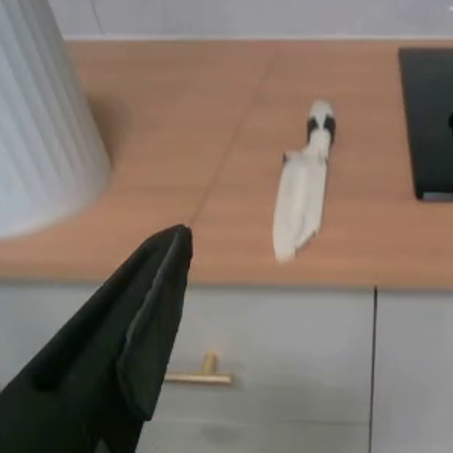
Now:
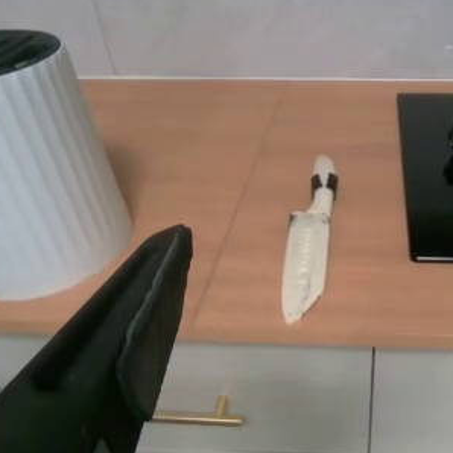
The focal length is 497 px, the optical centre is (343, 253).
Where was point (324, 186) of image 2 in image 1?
[321, 127]
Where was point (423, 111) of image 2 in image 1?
[427, 62]
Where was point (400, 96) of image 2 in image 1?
[402, 50]
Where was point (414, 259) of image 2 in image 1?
[419, 197]
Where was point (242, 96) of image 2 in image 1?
[235, 51]
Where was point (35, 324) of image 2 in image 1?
[1, 266]
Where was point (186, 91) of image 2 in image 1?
[176, 47]
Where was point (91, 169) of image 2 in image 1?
[63, 97]
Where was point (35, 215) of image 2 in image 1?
out of view
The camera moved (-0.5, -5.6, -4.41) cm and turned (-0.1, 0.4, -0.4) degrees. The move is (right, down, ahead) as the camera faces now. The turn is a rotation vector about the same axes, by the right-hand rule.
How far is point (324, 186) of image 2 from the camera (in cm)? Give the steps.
In image 1: (321, 127)
Lens distortion: small
With the camera's turn undone = (321, 127) rotated by (0.1, -0.4, 0.4) degrees = (318, 126)
Shift in y = 126 − 186 = -60 px
Pixels from centre = 126 − 253 = -127 px
Depth = (focal length × move down − pixels from centre × move ahead) / shift = (497 × (-5.6) − (-127) × (-4.41)) / (-60) = (-2783.2 − 560.07) / (-60) = -3343.27 / (-60) = 55.7 cm
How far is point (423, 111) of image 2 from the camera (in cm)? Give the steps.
In image 1: (427, 62)
Lens distortion: small
With the camera's turn undone = (427, 62) rotated by (0.1, -0.4, 0.4) degrees = (425, 62)
Shift in y = 62 − 111 = -49 px
Pixels from centre = 62 − 253 = -191 px
Depth = (focal length × move down − pixels from centre × move ahead) / shift = (497 × (-5.6) − (-191) × (-4.41)) / (-49) = (-2783.2 − 842.31) / (-49) = -3625.51 / (-49) = 74.0 cm
